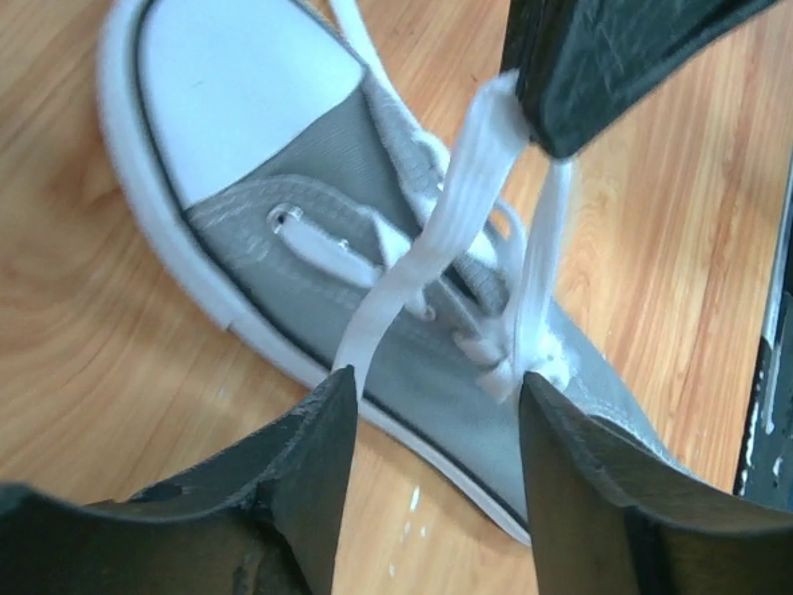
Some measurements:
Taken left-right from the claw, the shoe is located 3.8 cm to the left.
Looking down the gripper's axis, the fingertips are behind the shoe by 5.1 cm.
